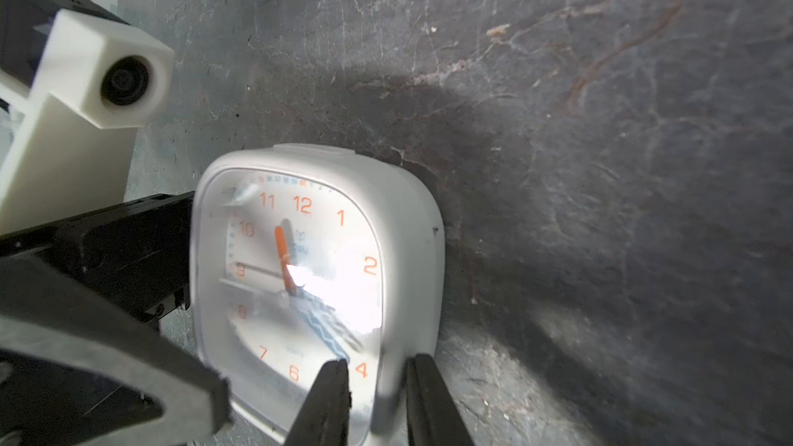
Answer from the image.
The alarm has a depth from the camera of 112 mm.
To center the alarm on the tool axis, the gripper moves 20 mm to the left and 28 mm up.
